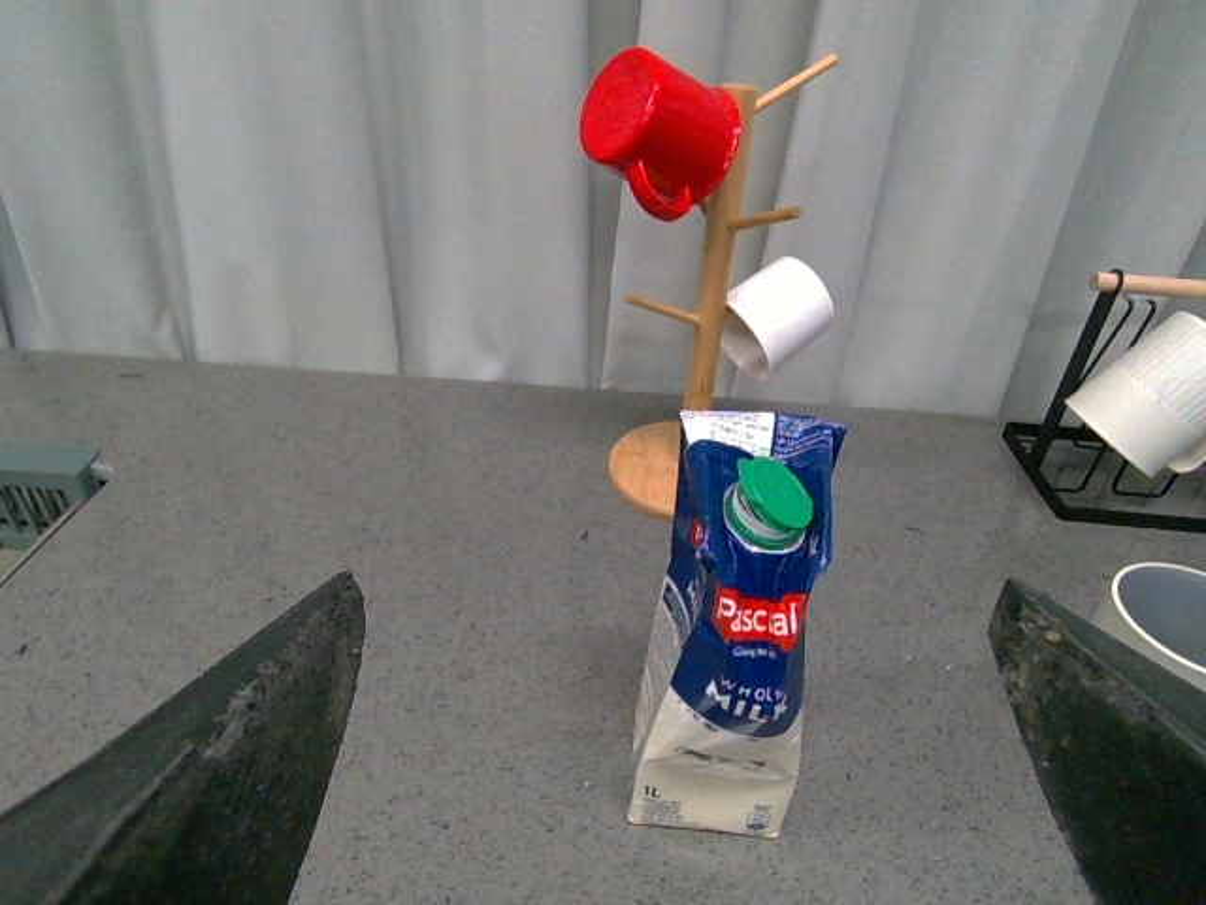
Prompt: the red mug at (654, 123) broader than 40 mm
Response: Yep

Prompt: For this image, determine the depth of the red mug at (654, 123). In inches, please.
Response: Its depth is about 16.1 in.

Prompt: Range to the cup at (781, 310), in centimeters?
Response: Depth: 52.7 cm.

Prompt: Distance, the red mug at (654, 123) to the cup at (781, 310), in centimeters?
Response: Around 17.2 cm, point to point.

